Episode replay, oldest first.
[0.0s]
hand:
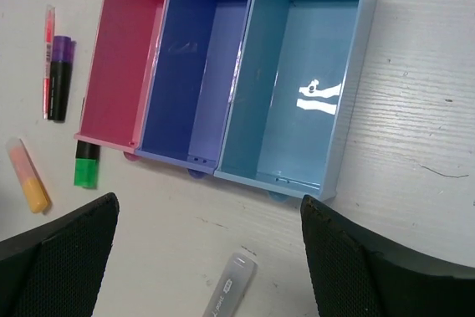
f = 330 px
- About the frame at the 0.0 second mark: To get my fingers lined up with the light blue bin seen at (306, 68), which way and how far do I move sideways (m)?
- right by 0.076 metres
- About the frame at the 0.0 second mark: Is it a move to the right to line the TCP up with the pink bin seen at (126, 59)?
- no
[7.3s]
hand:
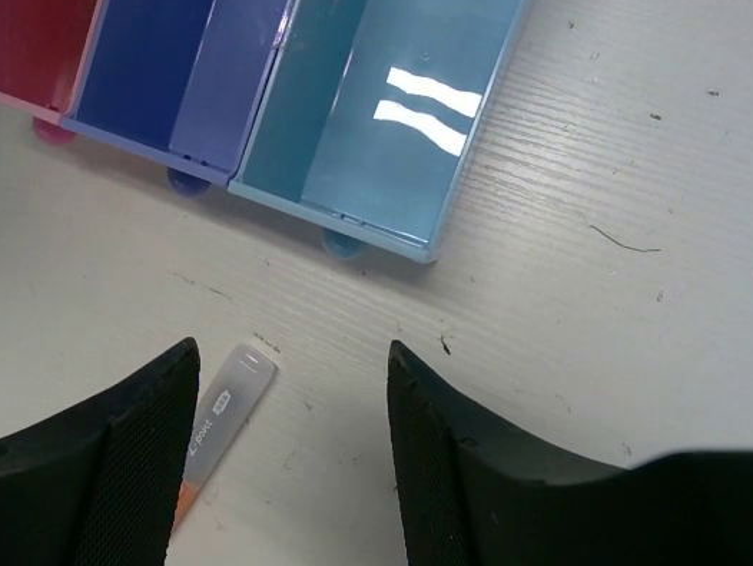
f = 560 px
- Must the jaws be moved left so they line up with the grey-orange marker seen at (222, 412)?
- yes
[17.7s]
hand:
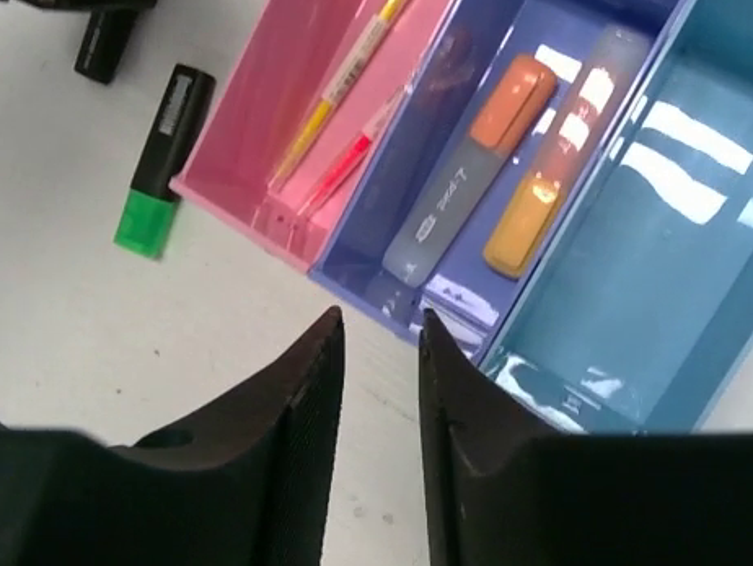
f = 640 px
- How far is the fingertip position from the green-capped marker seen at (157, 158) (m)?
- 0.241 metres
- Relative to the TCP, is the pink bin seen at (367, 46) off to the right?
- no
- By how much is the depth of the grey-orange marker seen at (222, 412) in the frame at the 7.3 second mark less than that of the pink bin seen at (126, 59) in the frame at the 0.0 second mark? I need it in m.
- 0.052 metres
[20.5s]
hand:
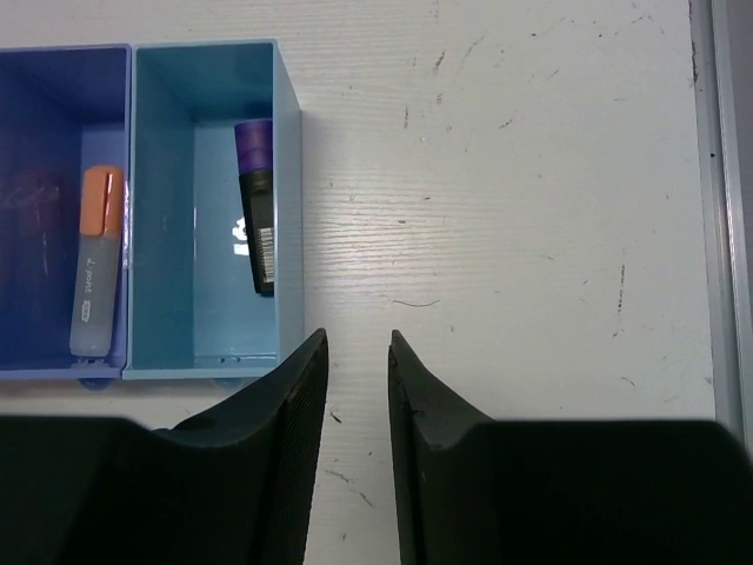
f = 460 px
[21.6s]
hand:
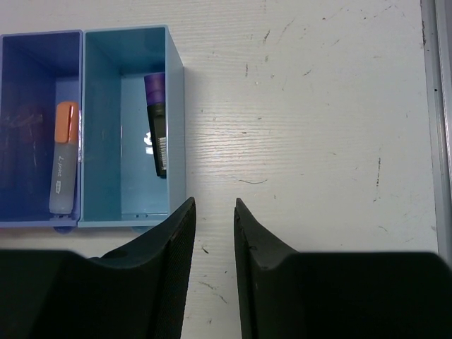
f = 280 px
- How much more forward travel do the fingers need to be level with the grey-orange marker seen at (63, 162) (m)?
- 0.104 metres
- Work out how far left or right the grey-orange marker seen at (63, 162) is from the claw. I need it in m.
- left by 0.161 metres
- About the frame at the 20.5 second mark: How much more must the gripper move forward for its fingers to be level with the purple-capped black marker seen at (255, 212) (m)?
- 0.127 metres
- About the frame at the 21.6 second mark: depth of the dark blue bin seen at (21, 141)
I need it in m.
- 0.254 metres
